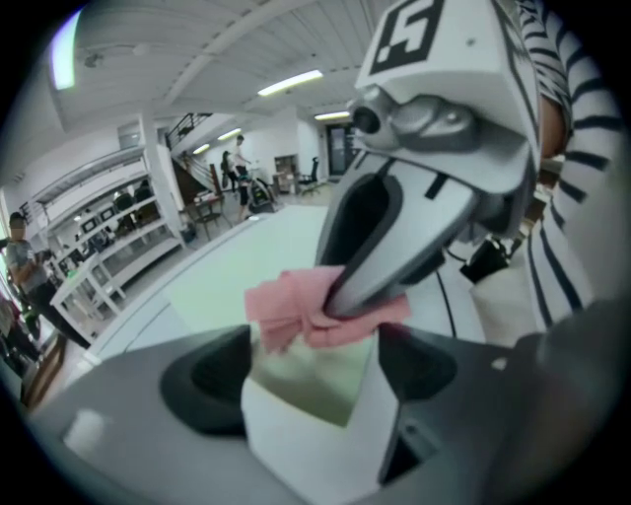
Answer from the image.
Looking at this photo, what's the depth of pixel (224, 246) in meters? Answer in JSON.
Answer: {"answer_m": 0.35}
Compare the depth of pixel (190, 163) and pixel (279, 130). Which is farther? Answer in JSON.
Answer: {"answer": "pixel (190, 163)"}
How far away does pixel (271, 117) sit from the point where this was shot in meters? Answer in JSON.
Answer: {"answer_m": 3.47}
